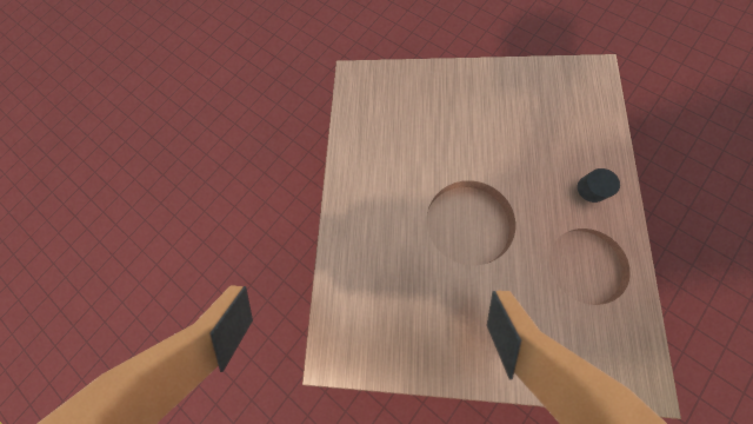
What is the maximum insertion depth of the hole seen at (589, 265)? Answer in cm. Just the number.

0.5

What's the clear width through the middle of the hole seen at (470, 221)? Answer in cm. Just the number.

4.4

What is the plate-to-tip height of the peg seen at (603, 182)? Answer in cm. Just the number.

0.9

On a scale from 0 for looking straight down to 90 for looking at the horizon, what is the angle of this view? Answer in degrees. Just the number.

16

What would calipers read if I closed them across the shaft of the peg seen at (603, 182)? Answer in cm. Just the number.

1.4

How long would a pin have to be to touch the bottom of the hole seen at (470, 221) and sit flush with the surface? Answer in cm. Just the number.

1.0

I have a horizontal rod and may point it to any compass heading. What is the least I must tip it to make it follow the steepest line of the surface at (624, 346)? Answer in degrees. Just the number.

0

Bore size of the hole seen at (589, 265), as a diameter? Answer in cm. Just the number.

3.5

